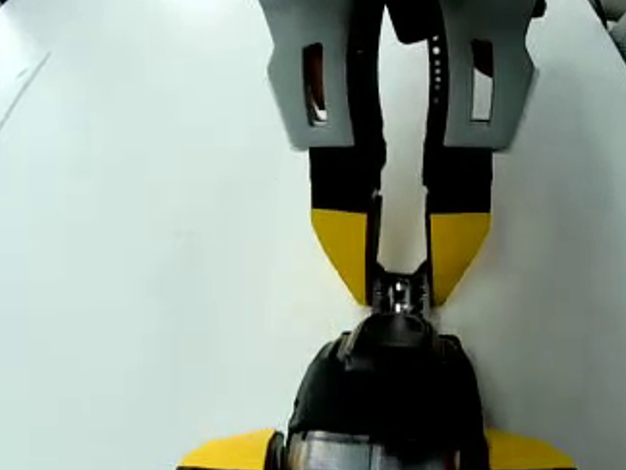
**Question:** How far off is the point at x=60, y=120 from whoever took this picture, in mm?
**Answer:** 308 mm.

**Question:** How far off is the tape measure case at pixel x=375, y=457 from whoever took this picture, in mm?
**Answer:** 73 mm.

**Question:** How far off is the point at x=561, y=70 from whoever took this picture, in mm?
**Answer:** 225 mm.

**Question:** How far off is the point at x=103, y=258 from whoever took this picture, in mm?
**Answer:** 220 mm.

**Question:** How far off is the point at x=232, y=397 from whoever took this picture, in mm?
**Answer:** 169 mm.

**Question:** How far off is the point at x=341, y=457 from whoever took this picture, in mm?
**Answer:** 74 mm.

